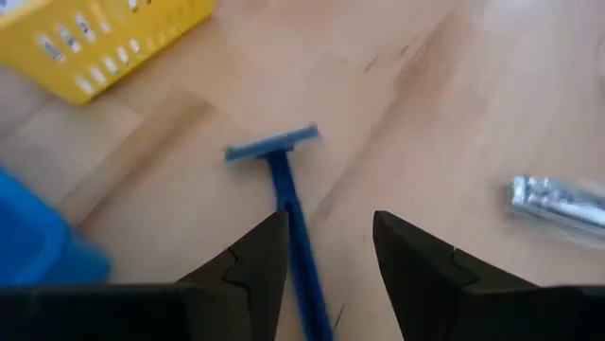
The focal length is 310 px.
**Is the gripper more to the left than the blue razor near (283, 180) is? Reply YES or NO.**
NO

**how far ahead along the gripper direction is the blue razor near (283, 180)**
1.3 inches

